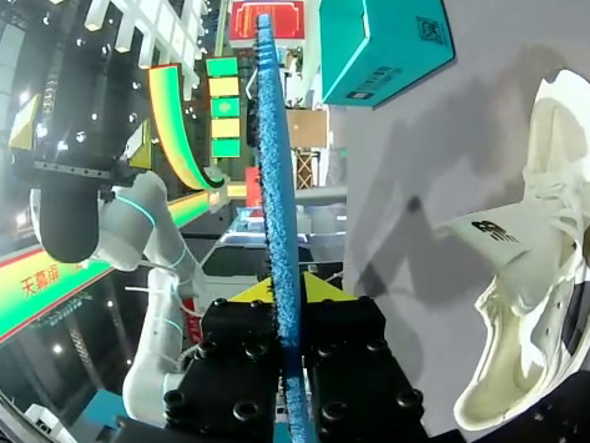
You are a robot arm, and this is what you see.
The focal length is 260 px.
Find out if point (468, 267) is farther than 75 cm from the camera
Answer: No
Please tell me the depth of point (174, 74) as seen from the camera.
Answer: About 579.0 cm
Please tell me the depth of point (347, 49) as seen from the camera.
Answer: About 57.6 cm
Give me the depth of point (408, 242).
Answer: About 49.1 cm
